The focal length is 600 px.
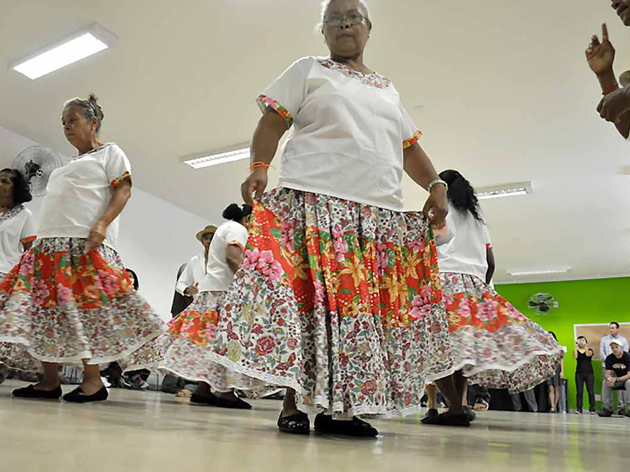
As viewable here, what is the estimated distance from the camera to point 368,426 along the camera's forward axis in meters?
1.83

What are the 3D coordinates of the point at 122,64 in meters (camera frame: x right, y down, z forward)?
(-1.85, -1.66, 5.78)

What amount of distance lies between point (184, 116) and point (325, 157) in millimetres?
5313

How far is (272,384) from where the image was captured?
1617 millimetres

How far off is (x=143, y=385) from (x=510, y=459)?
705 centimetres

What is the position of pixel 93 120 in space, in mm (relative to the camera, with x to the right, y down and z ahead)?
(-1165, -609, 3150)

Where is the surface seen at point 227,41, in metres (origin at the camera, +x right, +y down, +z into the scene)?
(-0.77, -1.72, 5.29)

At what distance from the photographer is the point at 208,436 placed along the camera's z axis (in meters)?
1.55

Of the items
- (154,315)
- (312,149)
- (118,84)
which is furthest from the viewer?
(118,84)

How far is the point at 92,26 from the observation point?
5.14 metres

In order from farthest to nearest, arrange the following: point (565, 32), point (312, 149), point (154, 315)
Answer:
1. point (565, 32)
2. point (154, 315)
3. point (312, 149)

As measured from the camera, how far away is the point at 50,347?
2.77 metres

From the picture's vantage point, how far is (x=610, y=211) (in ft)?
31.7

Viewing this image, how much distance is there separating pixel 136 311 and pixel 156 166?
6021 millimetres

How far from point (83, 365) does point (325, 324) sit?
1738mm

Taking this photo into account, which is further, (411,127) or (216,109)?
(216,109)

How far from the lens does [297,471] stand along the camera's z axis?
100cm

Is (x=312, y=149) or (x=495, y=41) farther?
(x=495, y=41)

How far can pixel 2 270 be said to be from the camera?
4.30m

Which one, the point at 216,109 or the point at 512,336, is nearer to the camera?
the point at 512,336

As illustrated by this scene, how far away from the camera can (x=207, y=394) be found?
3993 millimetres

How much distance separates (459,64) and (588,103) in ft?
5.32

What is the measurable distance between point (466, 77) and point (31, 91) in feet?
15.0
